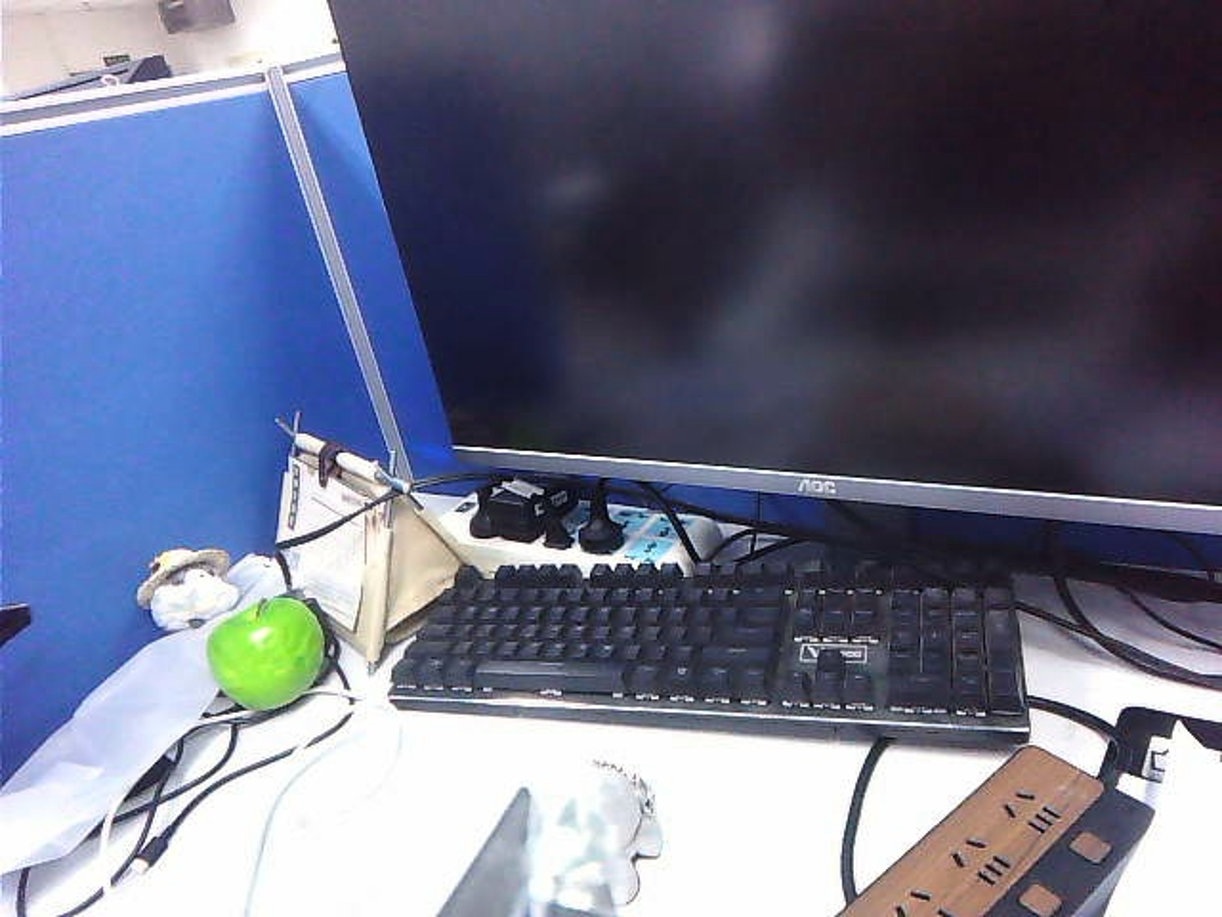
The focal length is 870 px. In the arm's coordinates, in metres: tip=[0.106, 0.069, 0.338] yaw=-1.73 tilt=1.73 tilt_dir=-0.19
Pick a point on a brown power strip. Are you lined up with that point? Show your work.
Brown power strip: pixel (1003, 849)
Where the gripper would land if it went straight down: below the image
Gap right in the image ≈ 0.138 m
Gap up in the image ≈ 0.243 m
Image right, in the arm's axes = (cos(yaw), sin(yaw)) = (cos(-1.73), sin(-1.73)) = (-0.159, -0.987)
Image up, in the arm's axes = (-sin(yaw), cos(yaw)) = (0.987, -0.159)
Move = gap right · image right + gap up · image up = 0.138 · (-0.159, -0.987) + 0.243 · (0.987, -0.159) = (0.218, -0.175) m
Target = tip + move = (0.106, 0.069) + (0.218, -0.175) = (0.324, -0.106) m
Distance to move = √(0.218² + (-0.175)²) = 0.280 m
Lined up (within 0.02 m)? 0.280 ≥ 0.02, so no
